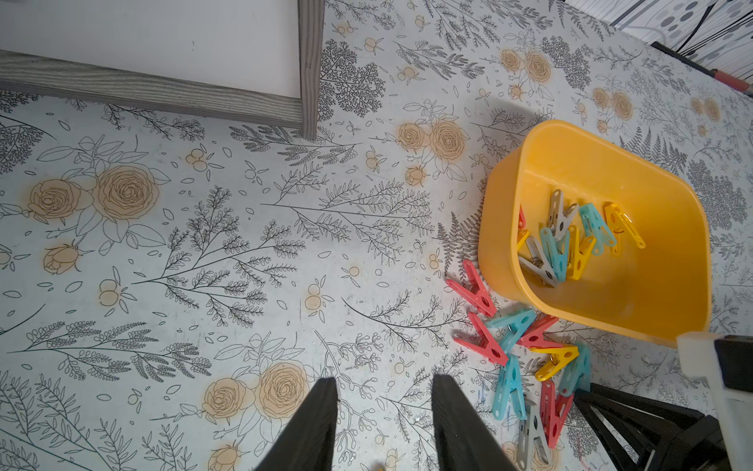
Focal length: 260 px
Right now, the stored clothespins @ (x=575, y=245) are 0.282m from the gripper tips.
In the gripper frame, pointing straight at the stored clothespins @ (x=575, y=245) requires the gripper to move down.
